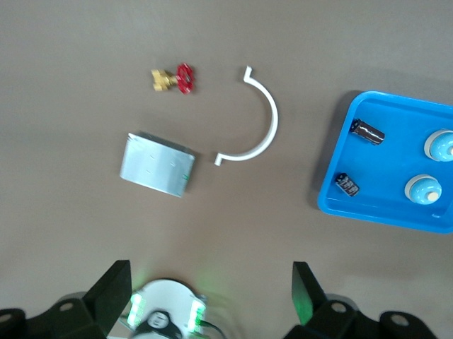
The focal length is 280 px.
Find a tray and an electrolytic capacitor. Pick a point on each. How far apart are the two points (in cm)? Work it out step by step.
Tray: at (381, 169), depth ~ 58.2 cm
Electrolytic capacitor: at (361, 128), depth ~ 52.2 cm
Gap across the image ~ 10.5 cm
Depth gap = 58.2 - 52.2 = 6.0 cm
Distance = sqrt(gap across the image**2 + depth gap**2) = sqrt(10.5**2 + 6.0**2) = 12.1 cm
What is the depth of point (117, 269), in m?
0.14
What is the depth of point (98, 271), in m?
0.70
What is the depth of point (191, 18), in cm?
48.2
